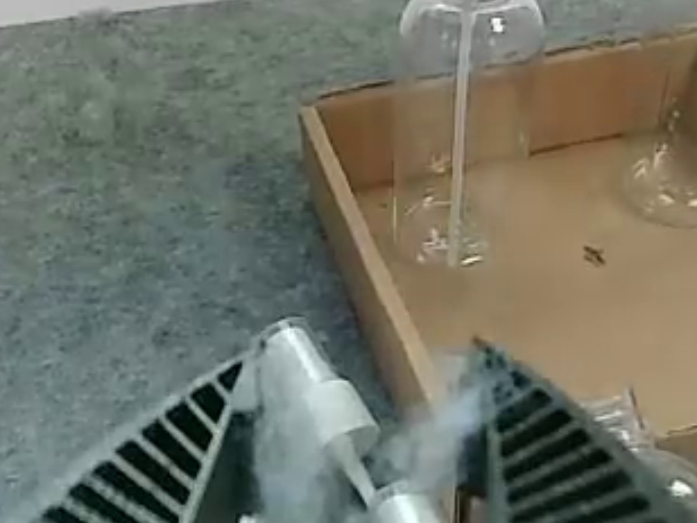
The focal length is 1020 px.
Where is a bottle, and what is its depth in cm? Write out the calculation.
Pixel: (460, 118)
Edge pixels: (402, 32), (542, 44)
Apparent size = √((542 − 402)² + (44 − 32)²) = 141 px
True size ≈ 4.1 cm
Distance = focal length × true size / apparent size = 1020 × 4.1 / 141 = 29.7 cm
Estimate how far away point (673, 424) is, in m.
0.291
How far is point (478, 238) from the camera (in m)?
0.344
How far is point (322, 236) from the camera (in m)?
0.358
